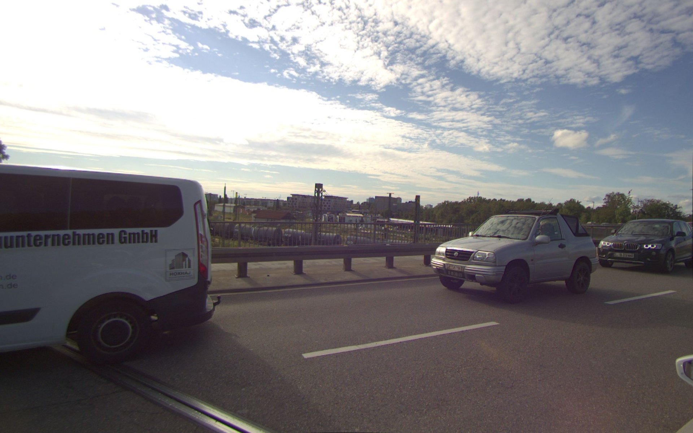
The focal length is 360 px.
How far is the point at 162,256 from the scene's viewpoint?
3.79 meters

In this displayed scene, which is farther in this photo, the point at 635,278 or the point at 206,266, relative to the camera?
the point at 635,278

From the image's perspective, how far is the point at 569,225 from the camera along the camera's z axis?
780cm

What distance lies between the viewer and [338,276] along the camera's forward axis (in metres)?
8.36

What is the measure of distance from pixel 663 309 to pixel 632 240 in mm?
6541

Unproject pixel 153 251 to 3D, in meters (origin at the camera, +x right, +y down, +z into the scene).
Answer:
(-2.07, 0.33, 3.76)

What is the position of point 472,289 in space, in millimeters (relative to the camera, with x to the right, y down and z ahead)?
(2550, 1393, 7339)

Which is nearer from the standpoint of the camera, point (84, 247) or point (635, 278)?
point (84, 247)

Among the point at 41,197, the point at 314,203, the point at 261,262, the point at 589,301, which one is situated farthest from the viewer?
the point at 314,203

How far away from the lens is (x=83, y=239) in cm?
345

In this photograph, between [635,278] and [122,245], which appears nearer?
[122,245]

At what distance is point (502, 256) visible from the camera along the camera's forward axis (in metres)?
6.38

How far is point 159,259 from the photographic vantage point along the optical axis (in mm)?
3794

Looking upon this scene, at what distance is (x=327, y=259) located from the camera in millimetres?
10276

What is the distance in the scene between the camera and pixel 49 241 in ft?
10.8

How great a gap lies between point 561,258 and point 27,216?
8401 millimetres

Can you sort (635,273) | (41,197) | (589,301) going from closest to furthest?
1. (41,197)
2. (589,301)
3. (635,273)

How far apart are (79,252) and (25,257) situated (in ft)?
1.33

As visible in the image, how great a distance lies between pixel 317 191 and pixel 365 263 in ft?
44.3

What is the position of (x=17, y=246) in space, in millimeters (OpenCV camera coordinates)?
(-3006, 244, 3221)

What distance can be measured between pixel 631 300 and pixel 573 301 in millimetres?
1285

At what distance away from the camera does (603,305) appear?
630 cm

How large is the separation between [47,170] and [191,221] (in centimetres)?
136
